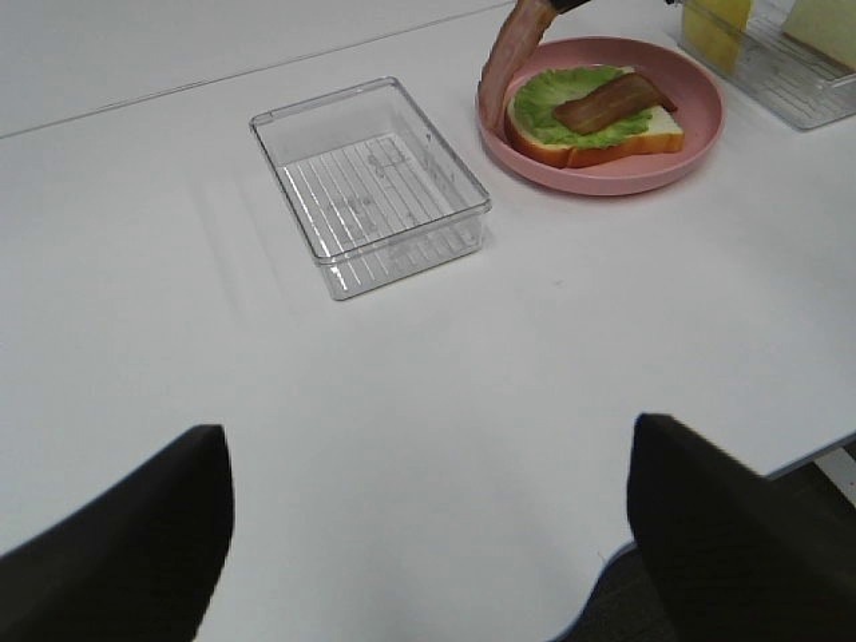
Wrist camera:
* **L/R of the plate at (602, 181) w.r.t. gripper:** right
* **depth of the plate at (602, 181):** 0.515 m
